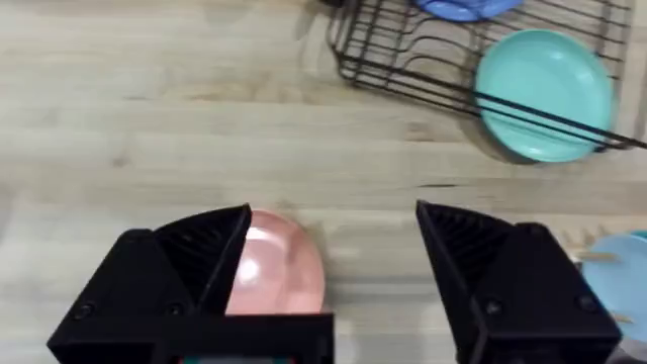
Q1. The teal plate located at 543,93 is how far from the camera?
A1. Approximately 0.486 m

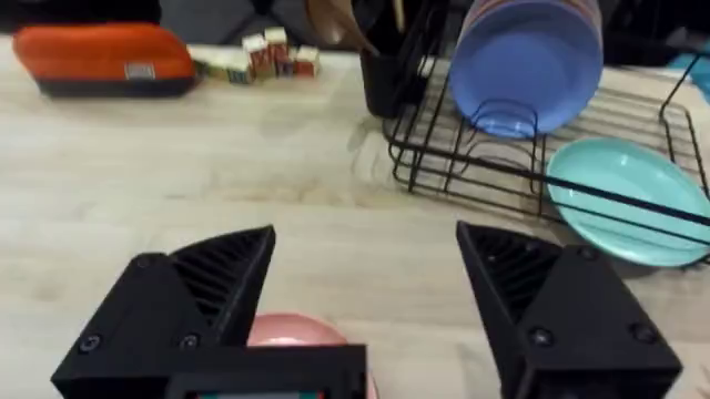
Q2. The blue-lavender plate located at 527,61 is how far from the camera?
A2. Approximately 0.509 m

